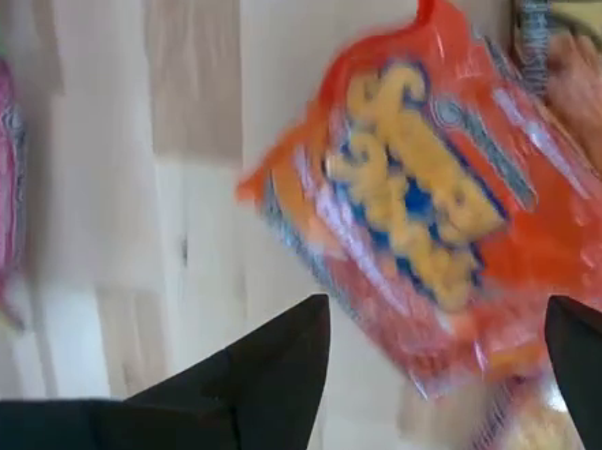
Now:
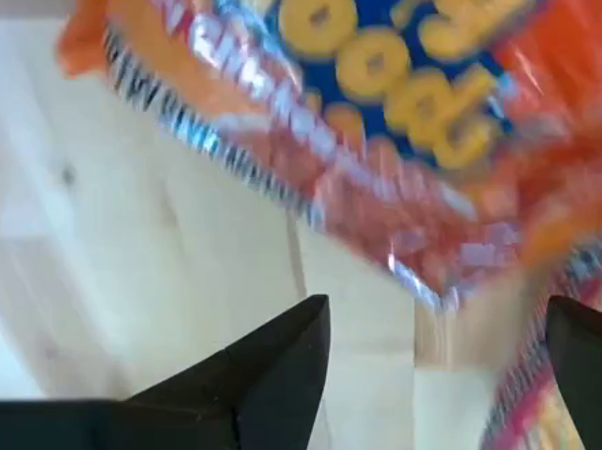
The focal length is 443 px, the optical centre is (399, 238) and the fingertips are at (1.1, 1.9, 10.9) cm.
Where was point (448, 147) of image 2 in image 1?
[444, 293]
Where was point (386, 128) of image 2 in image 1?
[410, 274]
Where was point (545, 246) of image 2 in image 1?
[495, 365]
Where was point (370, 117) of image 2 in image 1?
[401, 266]
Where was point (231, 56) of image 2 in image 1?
[335, 220]
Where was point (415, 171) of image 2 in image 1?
[423, 303]
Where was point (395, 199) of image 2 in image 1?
[408, 317]
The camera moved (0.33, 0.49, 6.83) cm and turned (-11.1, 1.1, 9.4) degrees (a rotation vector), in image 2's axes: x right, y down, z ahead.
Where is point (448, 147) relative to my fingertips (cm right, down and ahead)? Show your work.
Same point in image 1: (444, 293)
Lens distortion: small
Without the rotation = (444, 293) rotated by (11.1, -1.1, -9.4) degrees = (437, 200)
Disparity in y = 200 − 147 = 53 px
Pixels from centre = 200 − 238 = -38 px
Depth = (focal length × move down − pixels from centre × move ahead) ÷ disparity = (443 × 0.49 − (-38) × 6.83) ÷ 53 = (217.07 − (-259.54)) ÷ 53 = 476.61 ÷ 53 = 9.0 cm
Right of the camera = (x − centre x) × depth ÷ focal length = (448 − 399) × 9.0 ÷ 443 = 1.0 cm
Down from the camera = (y − centre y) × depth ÷ focal length = (147 − 238) × 9.0 ÷ 443 = -1.8 cm
Offset = (right, down, depth) − fingertips = (1.0, -1.8, 9.0) − (1.1, 1.9, 10.9) = (-0.1, -3.7, -1.9) cm
If I closed now, would that point be between the fingertips? no
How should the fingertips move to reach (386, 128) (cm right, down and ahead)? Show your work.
Same point in image 1: (410, 274)
Lens distortion: small
Without the rotation = (410, 274) rotated by (11.1, -1.1, -9.4) degrees = (400, 187)
Disparity in y = 187 − 128 = 59 px
Pixels from centre = 187 − 238 = -51 px
Depth = (focal length × move down − pixels from centre × move ahead) ÷ disparity = (443 × 0.49 − (-51) × 6.83) ÷ 59 = (217.07 − (-348.33)) ÷ 59 = 565.4 ÷ 59 = 9.6 cm
Right of the camera = (x − centre x) × depth ÷ focal length = (386 − 399) × 9.6 ÷ 443 = -0.3 cm
Down from the camera = (y − centre y) × depth ÷ focal length = (128 − 238) × 9.6 ÷ 443 = -2.4 cm
Offset = (right, down, depth) − fingertips = (-0.3, -2.4, 9.6) − (1.1, 1.9, 10.9) = (-1.4, -4.3, -1.3) cm
If I closed now, would that point be between the fingertips? no
